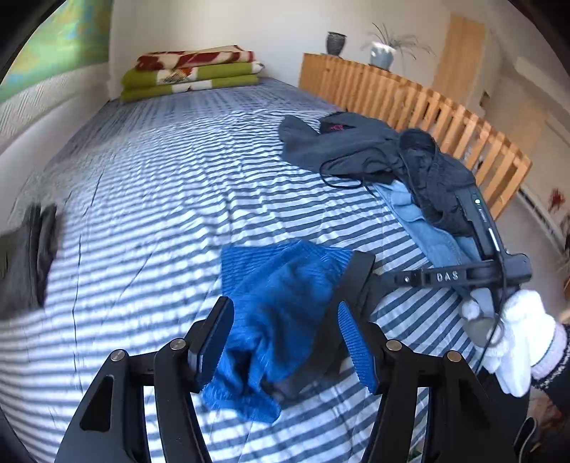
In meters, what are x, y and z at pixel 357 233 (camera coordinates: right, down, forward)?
(0.117, -0.016, 0.348)

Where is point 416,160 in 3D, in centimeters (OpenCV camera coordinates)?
(29.9, -18.9, 41.7)

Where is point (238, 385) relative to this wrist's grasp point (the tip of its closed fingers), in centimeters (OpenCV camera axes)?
(-4.5, 10.0, 4.1)

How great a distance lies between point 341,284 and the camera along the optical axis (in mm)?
259

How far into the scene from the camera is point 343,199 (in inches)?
15.76

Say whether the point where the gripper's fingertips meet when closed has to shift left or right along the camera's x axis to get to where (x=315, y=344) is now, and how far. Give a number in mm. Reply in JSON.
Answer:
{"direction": "right", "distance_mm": 30}

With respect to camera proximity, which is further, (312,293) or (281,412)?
(312,293)

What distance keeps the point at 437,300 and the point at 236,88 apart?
1387 mm

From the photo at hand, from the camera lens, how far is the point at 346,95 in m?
0.92

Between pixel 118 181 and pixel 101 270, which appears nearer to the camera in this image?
pixel 101 270

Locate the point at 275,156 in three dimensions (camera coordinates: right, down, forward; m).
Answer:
(-0.025, -0.196, 0.472)

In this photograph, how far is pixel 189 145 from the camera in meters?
0.48

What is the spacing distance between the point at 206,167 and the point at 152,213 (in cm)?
15.8

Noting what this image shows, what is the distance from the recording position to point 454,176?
380mm

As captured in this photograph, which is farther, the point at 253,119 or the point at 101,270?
the point at 253,119

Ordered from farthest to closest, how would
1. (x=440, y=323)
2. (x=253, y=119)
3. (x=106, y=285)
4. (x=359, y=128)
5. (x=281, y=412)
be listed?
(x=253, y=119) > (x=359, y=128) > (x=440, y=323) > (x=106, y=285) > (x=281, y=412)

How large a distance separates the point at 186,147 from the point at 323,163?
0.34 metres

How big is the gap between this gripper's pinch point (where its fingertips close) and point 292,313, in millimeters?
101

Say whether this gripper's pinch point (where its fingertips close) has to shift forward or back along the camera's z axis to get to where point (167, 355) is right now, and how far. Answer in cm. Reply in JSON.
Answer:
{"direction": "back", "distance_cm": 6.4}

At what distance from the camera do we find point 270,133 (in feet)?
1.84

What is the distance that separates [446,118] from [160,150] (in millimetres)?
900

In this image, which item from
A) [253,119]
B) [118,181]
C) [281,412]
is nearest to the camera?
[281,412]

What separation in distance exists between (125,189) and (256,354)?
0.41 metres

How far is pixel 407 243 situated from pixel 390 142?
25.9cm

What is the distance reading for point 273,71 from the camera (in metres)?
1.46

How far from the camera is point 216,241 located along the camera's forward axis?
0.981 feet

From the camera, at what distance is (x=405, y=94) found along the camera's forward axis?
2.078 ft
